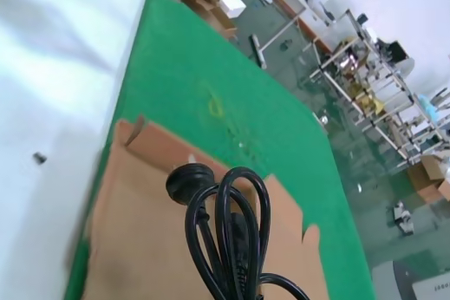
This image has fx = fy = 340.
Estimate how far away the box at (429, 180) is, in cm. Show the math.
Actual size ~ 63.3 cm
Edges: (420, 161), (439, 199)
Size in the image = sqrt((439 - 420)**2 + (199 - 161)**2) = 42 px
Depth = focal length * actual size / size in the image = 340 * 63.3 / 42 = 512.4 cm
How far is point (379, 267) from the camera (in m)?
2.292
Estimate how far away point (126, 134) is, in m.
0.395
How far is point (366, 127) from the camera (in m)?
4.903
